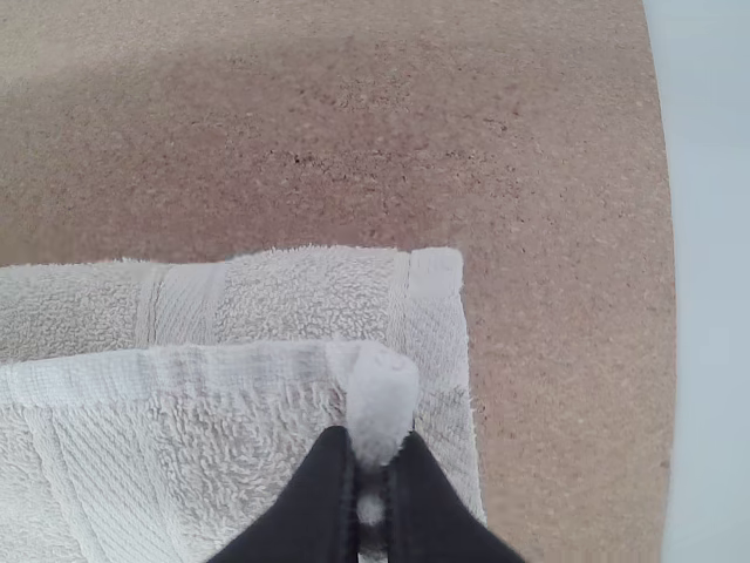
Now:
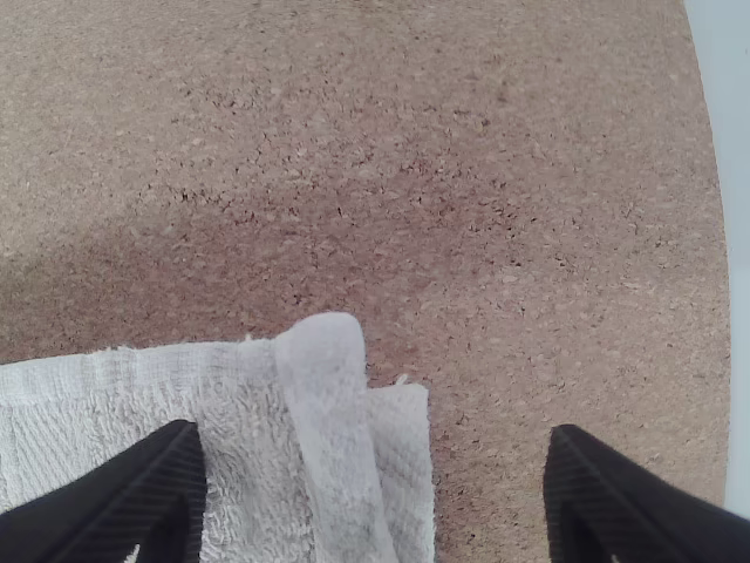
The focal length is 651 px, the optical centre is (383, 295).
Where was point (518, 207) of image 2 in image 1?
[523, 183]
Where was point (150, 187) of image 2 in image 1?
[271, 152]
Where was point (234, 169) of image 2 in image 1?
[333, 145]
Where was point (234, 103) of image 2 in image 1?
[335, 102]
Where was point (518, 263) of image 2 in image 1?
[522, 219]
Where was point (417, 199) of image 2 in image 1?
[456, 174]
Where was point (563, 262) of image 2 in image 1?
[552, 221]
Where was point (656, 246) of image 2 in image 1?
[619, 217]
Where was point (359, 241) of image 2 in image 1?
[416, 198]
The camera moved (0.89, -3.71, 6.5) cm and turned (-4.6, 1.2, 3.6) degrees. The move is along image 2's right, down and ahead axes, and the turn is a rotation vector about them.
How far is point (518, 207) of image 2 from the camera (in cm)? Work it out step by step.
Match in image 1: (523, 183)
Lens distortion: small
Without the rotation = (523, 183) rotated by (4.6, -1.2, -3.6) degrees = (502, 121)
Disparity in y = 121 - 207 = -86 px
Pixels from centre = 121 - 295 = -174 px
Depth = (focal length · move down - pixels from centre · move ahead) / disparity = (651 · (-3.71) - (-174) · 6.5) / (-86) = (-2415.21 - (-1131)) / (-86) = -1284.21 / (-86) = 14.9 cm
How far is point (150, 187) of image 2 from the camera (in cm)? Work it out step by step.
Match in image 1: (271, 152)
Lens distortion: too large to triangulate
Depth by eye ≈ 14.1 cm
